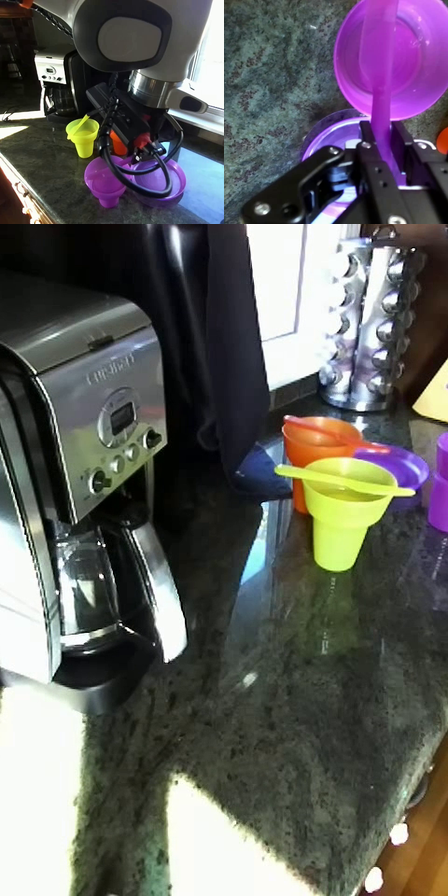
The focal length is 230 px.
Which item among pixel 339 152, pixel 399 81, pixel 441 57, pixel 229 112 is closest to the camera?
pixel 339 152

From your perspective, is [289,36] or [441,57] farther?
[289,36]

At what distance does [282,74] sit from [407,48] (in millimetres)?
170

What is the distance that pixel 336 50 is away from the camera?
0.201 meters

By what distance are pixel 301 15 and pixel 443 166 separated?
270 mm

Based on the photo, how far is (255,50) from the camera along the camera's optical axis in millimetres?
306

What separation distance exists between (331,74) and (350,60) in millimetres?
100

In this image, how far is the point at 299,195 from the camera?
8.9 centimetres

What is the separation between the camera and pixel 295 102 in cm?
33.7

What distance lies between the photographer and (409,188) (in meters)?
0.095

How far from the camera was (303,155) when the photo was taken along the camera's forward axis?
34.5 cm

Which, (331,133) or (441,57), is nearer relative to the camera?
(441,57)

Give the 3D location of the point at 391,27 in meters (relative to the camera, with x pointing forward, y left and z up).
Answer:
(0.149, -0.036, 0.055)

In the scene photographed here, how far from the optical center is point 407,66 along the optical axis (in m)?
0.257

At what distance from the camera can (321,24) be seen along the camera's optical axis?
311 mm

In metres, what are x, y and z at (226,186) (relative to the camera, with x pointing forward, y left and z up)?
(0.359, 0.171, -0.117)

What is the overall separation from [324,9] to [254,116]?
0.178m

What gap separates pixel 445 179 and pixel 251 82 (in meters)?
0.286

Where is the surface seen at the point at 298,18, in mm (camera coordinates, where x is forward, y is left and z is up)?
(304, 50, 124)

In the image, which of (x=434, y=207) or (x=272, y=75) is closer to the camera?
(x=434, y=207)

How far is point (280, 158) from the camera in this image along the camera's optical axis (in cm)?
36.0

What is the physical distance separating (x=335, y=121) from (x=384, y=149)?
0.652 feet

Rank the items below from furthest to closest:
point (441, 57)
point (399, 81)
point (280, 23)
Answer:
1. point (280, 23)
2. point (399, 81)
3. point (441, 57)
